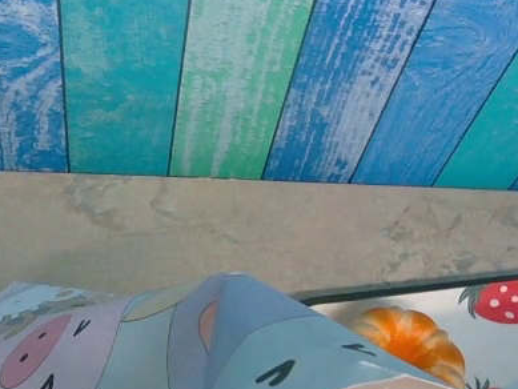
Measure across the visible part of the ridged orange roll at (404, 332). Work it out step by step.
True size ≈ 7.3 cm
Opposite edges: (366, 312), (463, 364)
Size in the image = √((463 - 366)² + (364 - 312)²) = 110 px
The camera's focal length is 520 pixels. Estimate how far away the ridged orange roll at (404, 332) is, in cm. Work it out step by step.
Depth = focal length · true size / size in the image = 520 · 7.3 / 110 = 34.5 cm
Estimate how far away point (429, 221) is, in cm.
50.3
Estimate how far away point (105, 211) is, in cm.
45.2
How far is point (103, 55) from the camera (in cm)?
41.0
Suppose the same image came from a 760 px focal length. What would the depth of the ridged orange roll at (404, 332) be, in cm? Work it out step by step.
Depth = focal length · true size / size in the image = 760 · 7.3 / 110 = 50.4 cm
